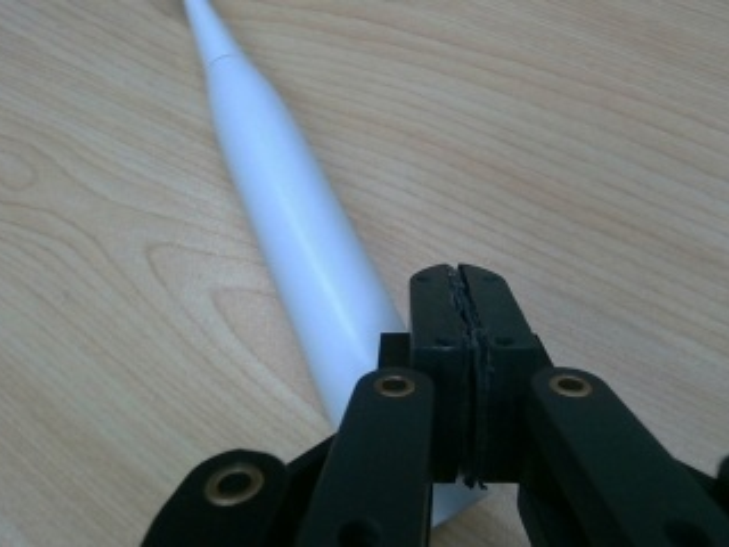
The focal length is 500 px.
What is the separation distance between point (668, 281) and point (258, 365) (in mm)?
113

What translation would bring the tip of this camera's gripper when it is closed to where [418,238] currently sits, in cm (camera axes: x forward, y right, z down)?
(3.4, -0.4, -1.9)

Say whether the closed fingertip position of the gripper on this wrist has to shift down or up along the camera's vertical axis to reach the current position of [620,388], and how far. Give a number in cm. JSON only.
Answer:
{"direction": "down", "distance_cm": 2.0}

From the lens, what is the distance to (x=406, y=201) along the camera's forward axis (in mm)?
151

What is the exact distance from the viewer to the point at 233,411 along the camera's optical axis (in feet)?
0.425

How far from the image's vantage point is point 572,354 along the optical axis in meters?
0.123

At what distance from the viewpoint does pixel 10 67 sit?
0.667ft

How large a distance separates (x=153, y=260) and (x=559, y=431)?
0.426ft

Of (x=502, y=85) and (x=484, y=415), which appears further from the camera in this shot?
(x=502, y=85)

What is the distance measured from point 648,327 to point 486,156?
0.070m

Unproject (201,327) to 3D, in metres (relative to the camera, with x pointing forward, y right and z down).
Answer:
(0.141, -0.045, 0.015)

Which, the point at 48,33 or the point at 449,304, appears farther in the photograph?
the point at 48,33

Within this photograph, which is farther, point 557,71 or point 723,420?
point 557,71

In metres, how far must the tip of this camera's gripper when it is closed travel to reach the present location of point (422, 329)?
0.030

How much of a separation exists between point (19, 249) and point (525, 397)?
0.524ft

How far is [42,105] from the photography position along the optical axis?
0.191 meters

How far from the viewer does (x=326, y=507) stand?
5.1cm

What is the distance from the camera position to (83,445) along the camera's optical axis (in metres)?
0.131

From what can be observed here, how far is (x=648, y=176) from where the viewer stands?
5.61 inches

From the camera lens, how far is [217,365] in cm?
13.6

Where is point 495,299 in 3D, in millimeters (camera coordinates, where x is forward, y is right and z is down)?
(89, 24, 5)

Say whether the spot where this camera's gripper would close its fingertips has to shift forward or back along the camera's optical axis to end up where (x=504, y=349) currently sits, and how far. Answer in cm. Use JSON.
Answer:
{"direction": "back", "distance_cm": 3.6}

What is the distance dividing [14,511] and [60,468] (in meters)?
0.013

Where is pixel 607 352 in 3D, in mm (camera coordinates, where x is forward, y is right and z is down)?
(122, 62, 20)

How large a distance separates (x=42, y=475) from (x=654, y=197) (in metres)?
0.181

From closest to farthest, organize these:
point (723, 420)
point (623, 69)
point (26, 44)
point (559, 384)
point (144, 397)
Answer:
point (559, 384)
point (723, 420)
point (144, 397)
point (623, 69)
point (26, 44)

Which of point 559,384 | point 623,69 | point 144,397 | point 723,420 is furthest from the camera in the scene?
point 623,69
